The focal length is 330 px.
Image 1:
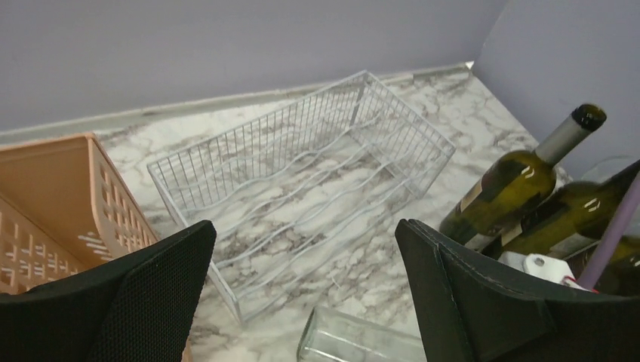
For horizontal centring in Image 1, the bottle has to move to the left.
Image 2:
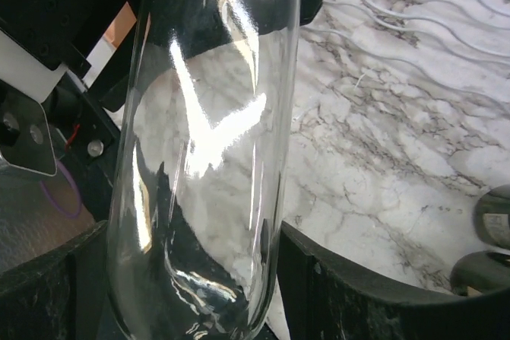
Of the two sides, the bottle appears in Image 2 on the right.
